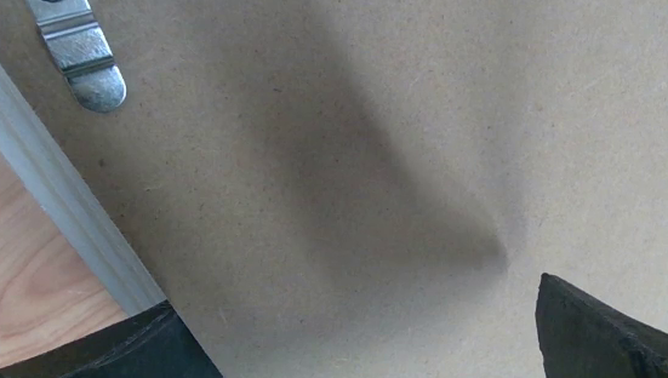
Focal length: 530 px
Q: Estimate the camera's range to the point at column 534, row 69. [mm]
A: 144 mm.
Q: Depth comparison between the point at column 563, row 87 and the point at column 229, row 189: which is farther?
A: The point at column 563, row 87.
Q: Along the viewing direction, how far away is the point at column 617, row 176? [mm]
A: 178 mm.
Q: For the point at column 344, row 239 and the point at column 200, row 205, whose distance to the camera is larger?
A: The point at column 344, row 239.
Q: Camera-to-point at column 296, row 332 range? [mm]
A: 147 mm.
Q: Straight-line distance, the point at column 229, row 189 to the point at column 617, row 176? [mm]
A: 137 mm.
